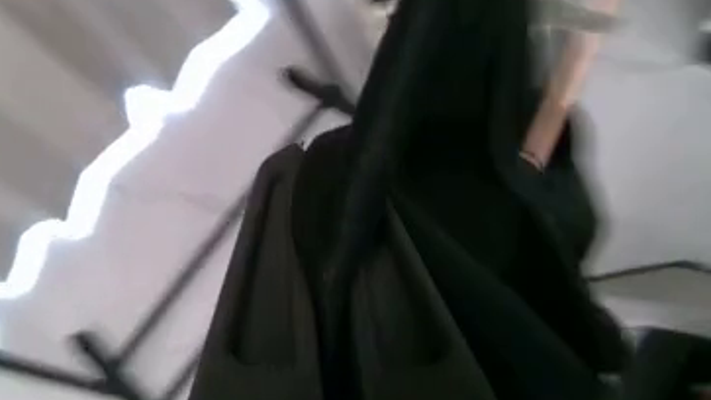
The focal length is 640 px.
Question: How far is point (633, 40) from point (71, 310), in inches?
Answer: 48 in

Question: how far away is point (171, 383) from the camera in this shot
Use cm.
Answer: 118 cm

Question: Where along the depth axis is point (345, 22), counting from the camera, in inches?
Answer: 56 in

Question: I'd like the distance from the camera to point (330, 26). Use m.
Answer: 1.44 m

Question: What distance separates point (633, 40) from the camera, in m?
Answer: 1.23 m

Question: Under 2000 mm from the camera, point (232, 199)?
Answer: yes

